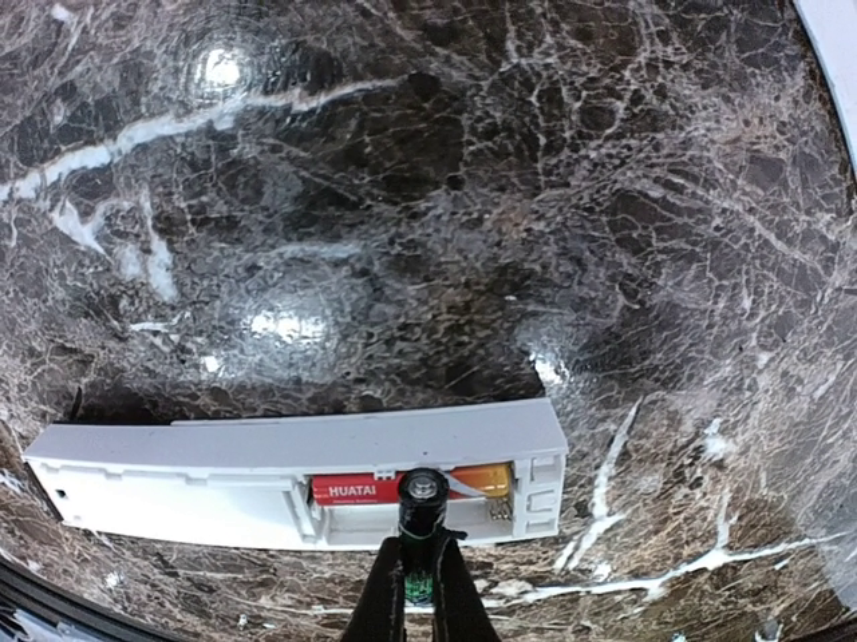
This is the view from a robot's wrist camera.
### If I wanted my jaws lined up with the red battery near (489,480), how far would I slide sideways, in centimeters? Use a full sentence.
The horizontal offset in the image from the tool tip to the red battery near (489,480) is 1.5 centimeters right.

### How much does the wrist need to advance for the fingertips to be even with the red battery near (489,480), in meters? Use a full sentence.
The axial distance from the jaws to the red battery near (489,480) is 0.007 meters.

